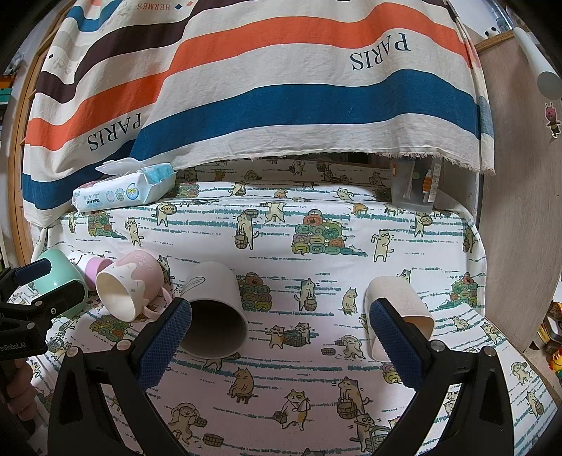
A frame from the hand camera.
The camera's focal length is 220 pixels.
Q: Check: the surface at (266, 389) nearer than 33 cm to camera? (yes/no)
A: Yes.
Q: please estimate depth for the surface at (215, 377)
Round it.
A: 18 cm.
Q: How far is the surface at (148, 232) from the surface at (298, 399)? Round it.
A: 31 cm.
